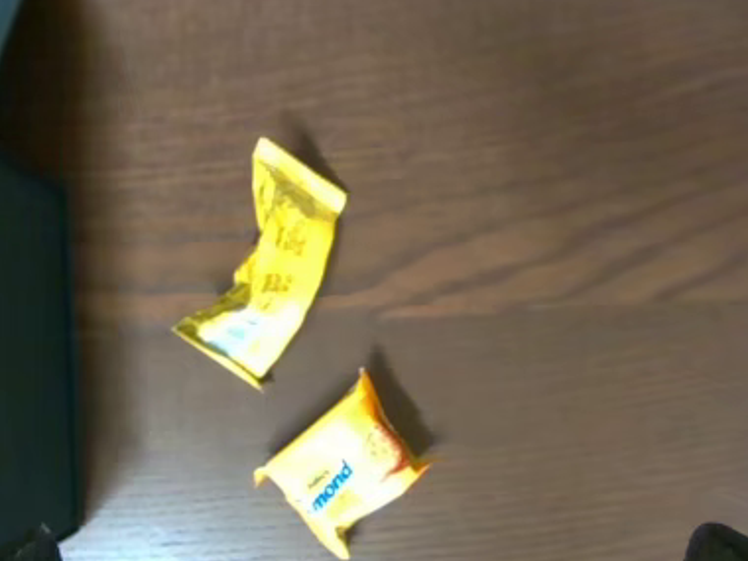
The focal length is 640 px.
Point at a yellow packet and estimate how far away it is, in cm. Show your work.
Position in the image: (241, 331)
Endpoints: (221, 362), (308, 170)
Span in pixels = √((308 − 221)² + (362 − 170)²) = 211 px
True span ≈ 10.5 cm
Distance from the camera = focal length × true span / span in pixels = 640 × 10.5 / 211 = 31.8 cm
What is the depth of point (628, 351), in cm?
33.0
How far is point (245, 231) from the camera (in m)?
0.34
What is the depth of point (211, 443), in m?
0.33
